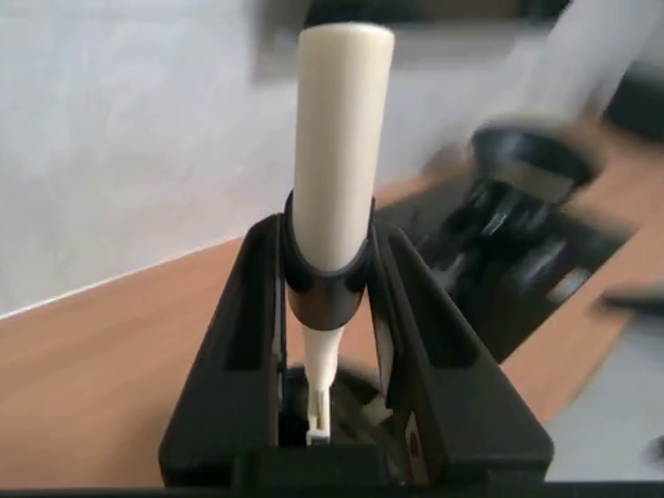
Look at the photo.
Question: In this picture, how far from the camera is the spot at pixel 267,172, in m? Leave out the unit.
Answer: 0.800

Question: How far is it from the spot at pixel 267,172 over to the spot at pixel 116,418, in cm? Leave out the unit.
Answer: 47.7

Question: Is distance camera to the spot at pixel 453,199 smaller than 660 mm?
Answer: No.

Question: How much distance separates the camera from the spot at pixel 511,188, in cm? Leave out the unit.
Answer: 100.9

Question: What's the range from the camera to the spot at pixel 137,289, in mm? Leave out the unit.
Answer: 646

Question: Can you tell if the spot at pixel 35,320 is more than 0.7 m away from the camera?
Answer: No.

